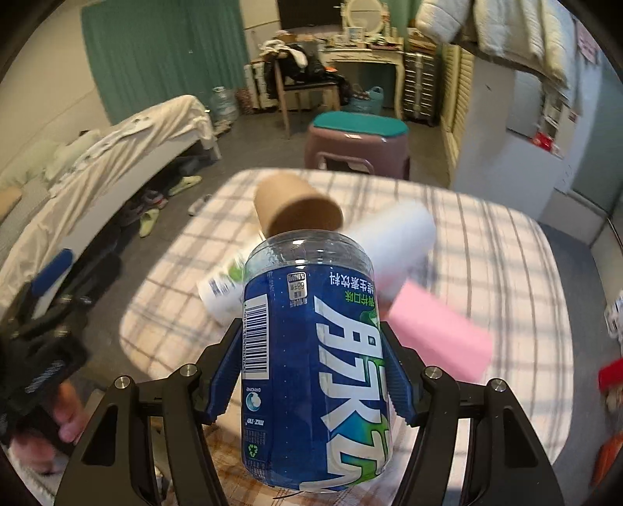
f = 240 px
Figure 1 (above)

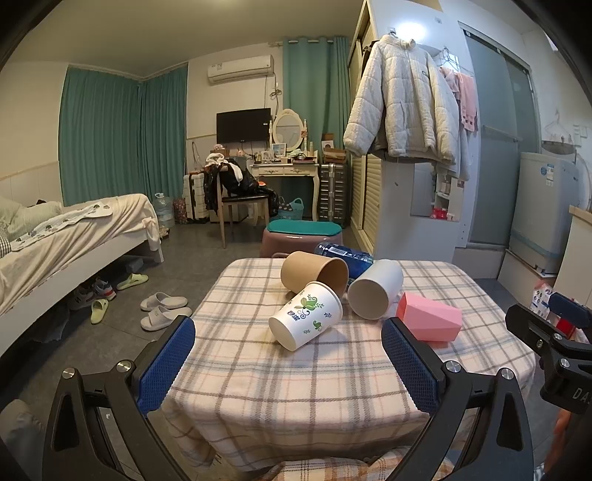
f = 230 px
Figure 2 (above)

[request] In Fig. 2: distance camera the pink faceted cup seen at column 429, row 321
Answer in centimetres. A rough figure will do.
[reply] 25
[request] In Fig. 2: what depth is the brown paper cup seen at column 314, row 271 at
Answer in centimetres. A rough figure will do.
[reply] 33
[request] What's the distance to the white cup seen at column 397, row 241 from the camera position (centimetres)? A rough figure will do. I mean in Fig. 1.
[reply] 20
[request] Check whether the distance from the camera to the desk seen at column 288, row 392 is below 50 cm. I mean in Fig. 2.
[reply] yep
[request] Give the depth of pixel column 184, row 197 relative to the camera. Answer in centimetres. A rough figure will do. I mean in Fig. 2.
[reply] 270
